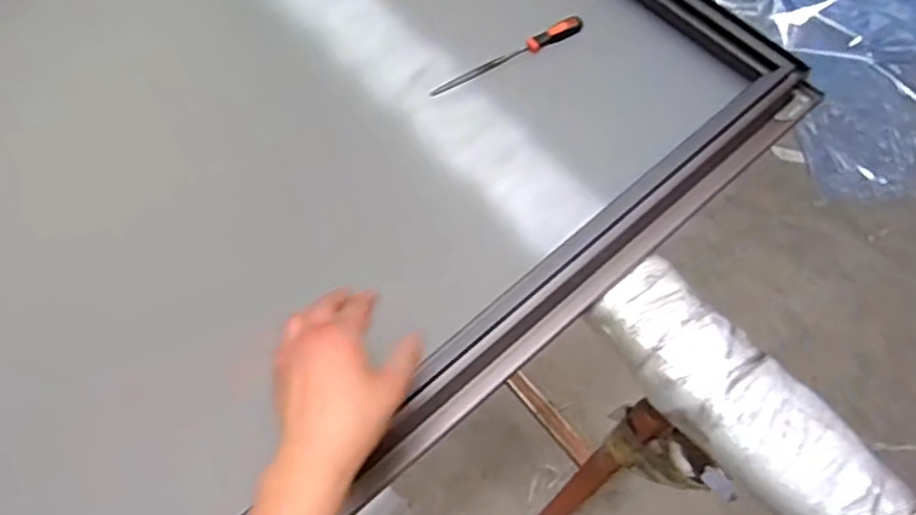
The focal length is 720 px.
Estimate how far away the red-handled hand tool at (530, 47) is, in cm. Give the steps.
Edges: (430, 96), (582, 19)
True span across the line of sight ≈ 16.7 cm
Span in pixels = √((582 − 430)² + (96 − 19)²) = 170 px
Distance from the camera = focal length × true span / span in pixels = 720 × 16.7 / 170 = 70.7 cm
